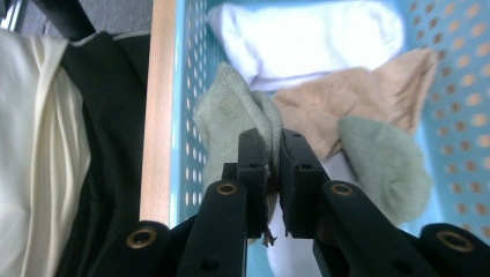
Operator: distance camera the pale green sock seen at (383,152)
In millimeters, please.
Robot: The pale green sock seen at (383,152) sits 188 mm from the camera.
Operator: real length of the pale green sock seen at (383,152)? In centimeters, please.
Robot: Taking its longest dimension, the pale green sock seen at (383,152) measures about 7.7 cm.
